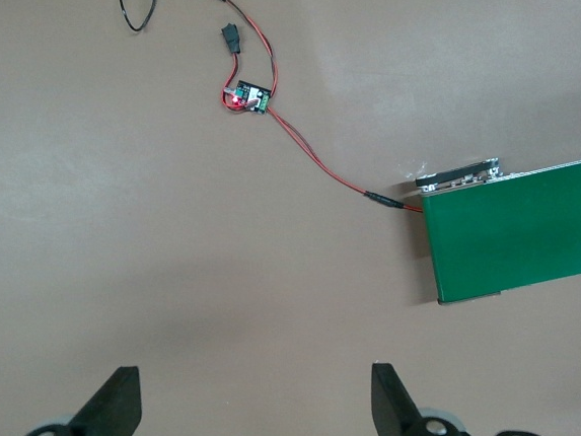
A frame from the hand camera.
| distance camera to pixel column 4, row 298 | 61.0 cm |
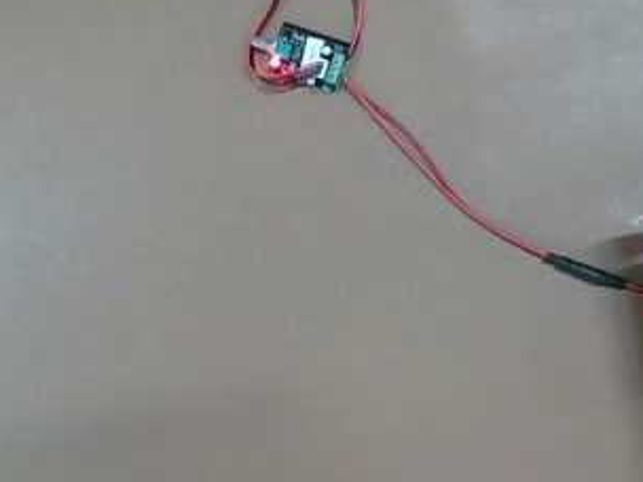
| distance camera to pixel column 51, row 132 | 60.4 cm |
